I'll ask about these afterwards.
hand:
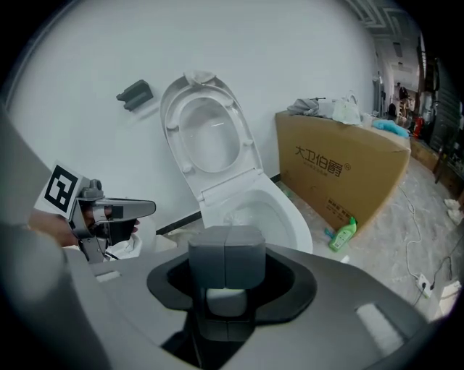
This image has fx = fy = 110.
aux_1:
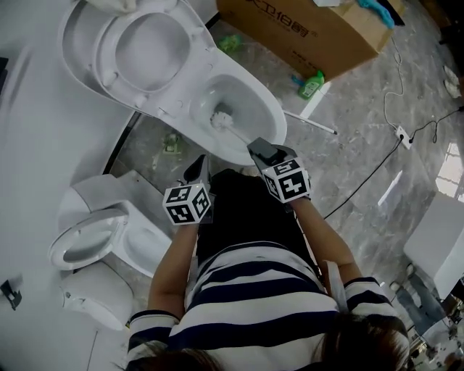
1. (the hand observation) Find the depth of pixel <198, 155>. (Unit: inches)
19.5
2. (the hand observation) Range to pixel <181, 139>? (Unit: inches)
15.9
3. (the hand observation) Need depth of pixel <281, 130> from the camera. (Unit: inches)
28.3
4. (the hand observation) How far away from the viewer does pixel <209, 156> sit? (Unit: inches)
20.6
